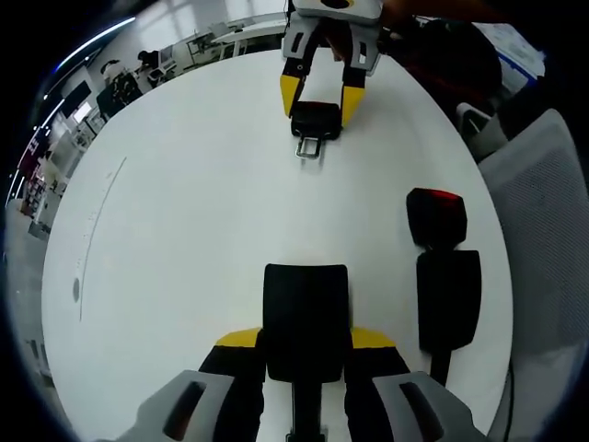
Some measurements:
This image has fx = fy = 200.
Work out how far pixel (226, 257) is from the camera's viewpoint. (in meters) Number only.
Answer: 0.151
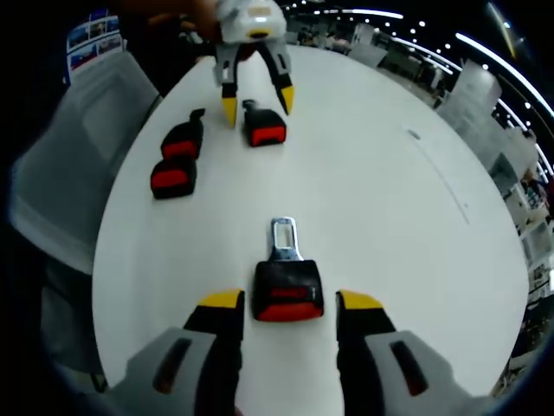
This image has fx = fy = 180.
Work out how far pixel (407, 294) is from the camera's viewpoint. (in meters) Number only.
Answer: 0.144
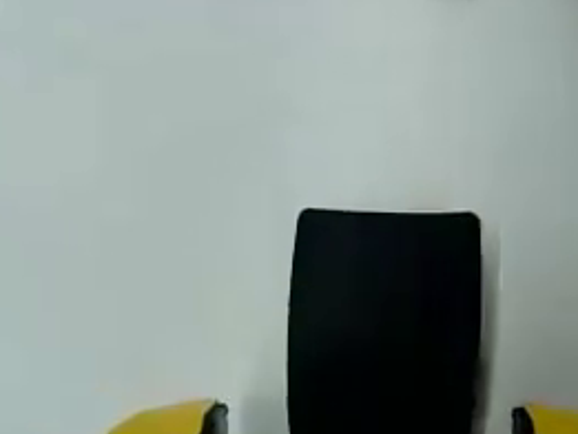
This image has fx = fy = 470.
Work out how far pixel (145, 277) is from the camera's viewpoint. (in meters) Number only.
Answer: 0.168
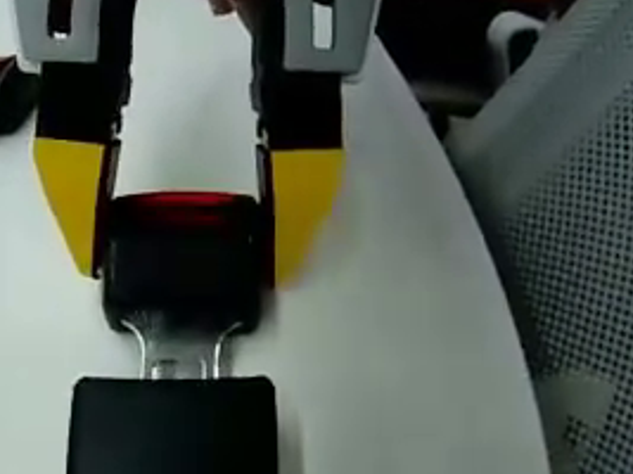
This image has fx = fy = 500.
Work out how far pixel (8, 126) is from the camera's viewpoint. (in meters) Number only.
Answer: 0.202
